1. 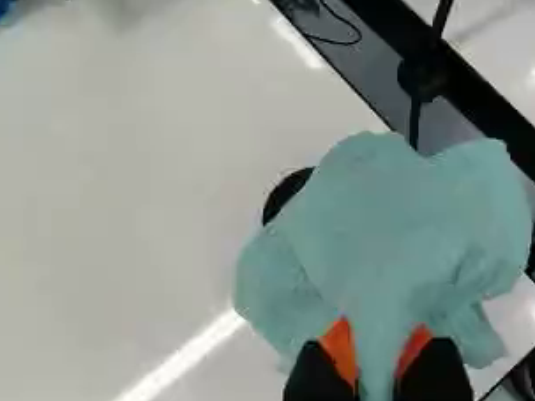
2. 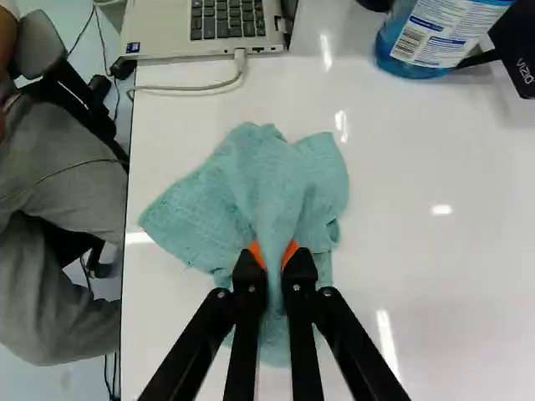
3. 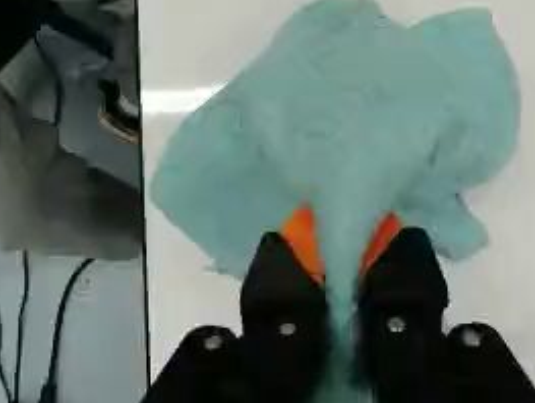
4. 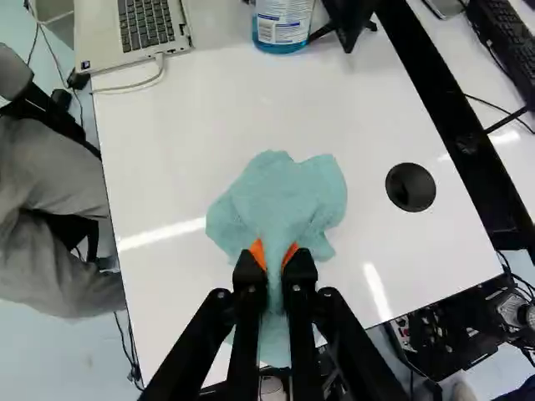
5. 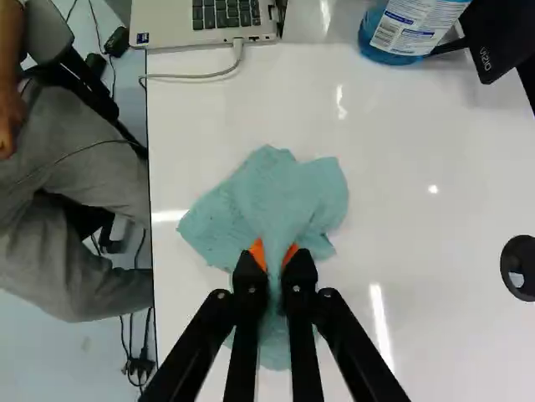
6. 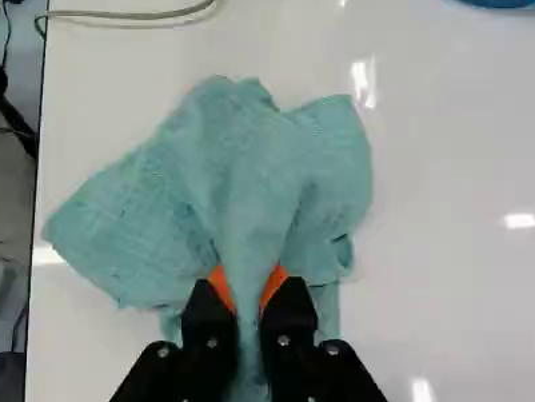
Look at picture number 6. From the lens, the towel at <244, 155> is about 6.4in away.
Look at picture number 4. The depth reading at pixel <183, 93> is 14.5in.
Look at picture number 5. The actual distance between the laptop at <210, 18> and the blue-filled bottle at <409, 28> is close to 10.9in.
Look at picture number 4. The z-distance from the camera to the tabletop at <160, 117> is 14.1in.
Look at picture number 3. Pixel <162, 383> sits 4.9in from the camera.
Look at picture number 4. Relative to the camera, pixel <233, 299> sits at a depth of 4.8in.
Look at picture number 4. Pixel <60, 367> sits 37.1in from the camera.
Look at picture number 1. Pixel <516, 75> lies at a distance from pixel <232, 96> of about 9.4in.
